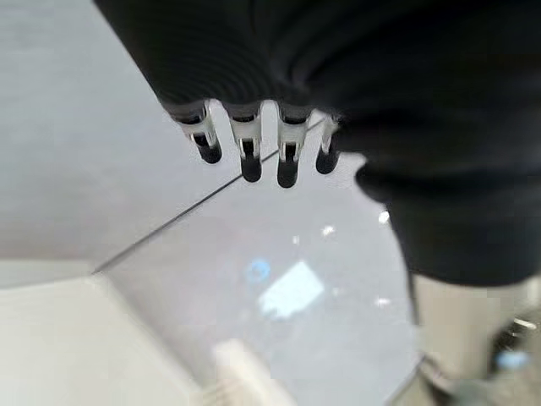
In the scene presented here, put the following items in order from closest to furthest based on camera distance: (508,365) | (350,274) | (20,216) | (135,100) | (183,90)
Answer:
(183,90) < (508,365) < (20,216) < (135,100) < (350,274)

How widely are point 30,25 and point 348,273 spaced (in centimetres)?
85.0

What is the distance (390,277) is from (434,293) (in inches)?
25.76

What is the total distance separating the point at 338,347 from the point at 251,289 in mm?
256

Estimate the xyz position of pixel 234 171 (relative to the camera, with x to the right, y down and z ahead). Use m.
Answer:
(-0.095, -0.109, 0.603)

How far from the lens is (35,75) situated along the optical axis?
491 mm

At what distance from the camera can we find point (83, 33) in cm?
53.2

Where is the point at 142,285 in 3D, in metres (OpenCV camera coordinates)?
(-0.253, 0.126, 0.502)

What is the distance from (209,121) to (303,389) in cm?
62.1

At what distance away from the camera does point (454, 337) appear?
0.134 meters

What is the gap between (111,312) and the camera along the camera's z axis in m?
0.443

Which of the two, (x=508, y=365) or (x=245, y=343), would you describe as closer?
(x=508, y=365)

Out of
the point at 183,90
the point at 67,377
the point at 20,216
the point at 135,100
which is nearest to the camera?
the point at 183,90

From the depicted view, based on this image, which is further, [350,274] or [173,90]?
[350,274]

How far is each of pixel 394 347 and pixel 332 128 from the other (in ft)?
2.437

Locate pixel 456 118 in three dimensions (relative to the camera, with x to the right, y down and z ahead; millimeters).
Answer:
(35, -19, 51)

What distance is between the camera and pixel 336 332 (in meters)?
0.631

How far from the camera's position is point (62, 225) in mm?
472

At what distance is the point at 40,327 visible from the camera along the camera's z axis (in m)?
0.274

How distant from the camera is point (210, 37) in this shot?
2.07 inches

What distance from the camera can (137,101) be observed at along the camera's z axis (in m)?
0.550
